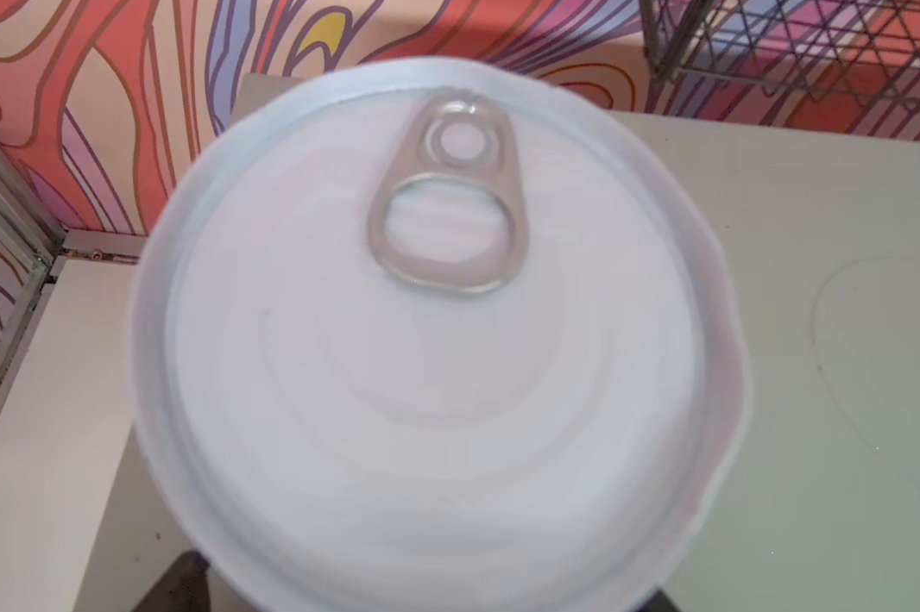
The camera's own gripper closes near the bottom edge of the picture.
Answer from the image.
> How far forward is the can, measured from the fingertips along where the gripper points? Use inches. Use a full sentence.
The approach depth from the fingertips to the can is about 1.0 in.
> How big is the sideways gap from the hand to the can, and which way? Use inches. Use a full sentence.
The TCP must translate sideways to align with the can, by 0.3 in to the left.
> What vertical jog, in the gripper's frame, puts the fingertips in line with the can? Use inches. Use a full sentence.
In the gripper frame, the vertical correction needed to align with the can is 1.8 in up.
